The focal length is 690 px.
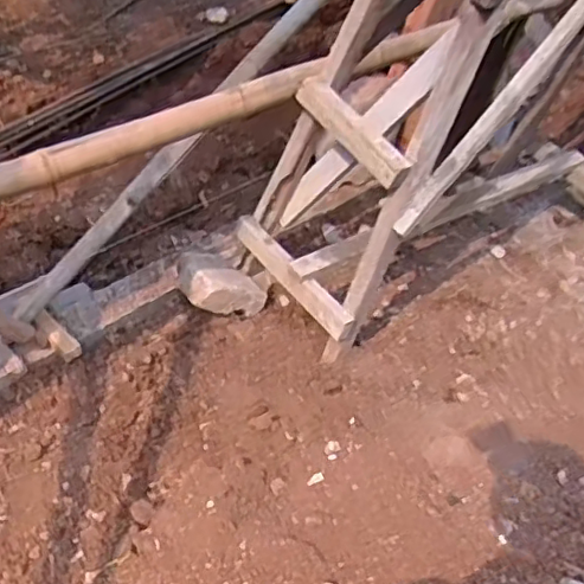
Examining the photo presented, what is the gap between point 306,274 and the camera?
72.16 inches

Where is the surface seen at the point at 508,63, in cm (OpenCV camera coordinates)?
(79.9, -83.6, 273.7)

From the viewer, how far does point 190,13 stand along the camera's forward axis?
2427 millimetres

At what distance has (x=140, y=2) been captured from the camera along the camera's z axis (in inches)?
94.92

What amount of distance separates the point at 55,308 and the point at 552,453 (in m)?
1.388

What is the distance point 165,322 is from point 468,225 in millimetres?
1188

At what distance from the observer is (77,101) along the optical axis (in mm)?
2152

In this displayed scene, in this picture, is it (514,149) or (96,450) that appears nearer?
(96,450)

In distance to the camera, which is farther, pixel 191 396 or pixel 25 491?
pixel 191 396

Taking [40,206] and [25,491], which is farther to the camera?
[40,206]

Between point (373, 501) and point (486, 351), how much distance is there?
71.2cm

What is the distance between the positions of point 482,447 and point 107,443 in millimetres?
909

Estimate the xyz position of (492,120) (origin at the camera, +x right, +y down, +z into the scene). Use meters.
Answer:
(0.441, -0.374, 1.620)

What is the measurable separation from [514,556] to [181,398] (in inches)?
36.11

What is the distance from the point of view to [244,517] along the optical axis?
1375 mm

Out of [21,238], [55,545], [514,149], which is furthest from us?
[514,149]

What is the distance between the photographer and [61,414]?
5.790 ft

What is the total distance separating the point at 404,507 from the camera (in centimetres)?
132.2

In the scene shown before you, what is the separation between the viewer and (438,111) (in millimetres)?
1524

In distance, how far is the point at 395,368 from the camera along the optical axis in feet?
5.820

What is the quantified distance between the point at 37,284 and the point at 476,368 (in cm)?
120.3

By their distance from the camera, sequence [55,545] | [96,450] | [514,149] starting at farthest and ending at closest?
1. [514,149]
2. [96,450]
3. [55,545]

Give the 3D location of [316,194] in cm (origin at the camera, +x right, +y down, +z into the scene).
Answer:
(6.4, -26.0, 194.8)
